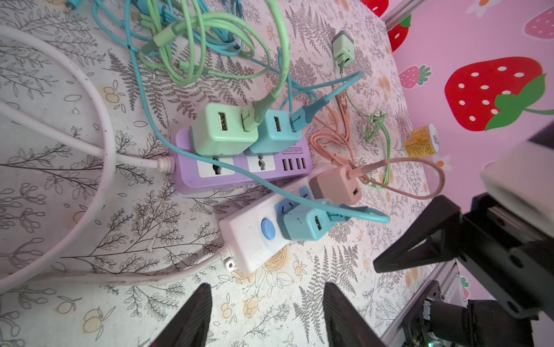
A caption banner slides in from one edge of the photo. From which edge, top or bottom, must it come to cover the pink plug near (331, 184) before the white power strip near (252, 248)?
top
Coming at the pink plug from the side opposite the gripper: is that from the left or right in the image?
right
